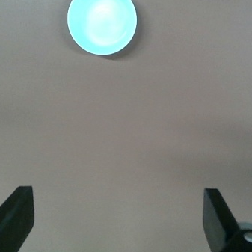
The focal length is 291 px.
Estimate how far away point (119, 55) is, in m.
0.549
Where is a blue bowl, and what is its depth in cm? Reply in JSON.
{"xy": [102, 19], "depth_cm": 53.0}
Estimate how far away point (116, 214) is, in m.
0.601
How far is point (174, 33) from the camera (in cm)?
54.0
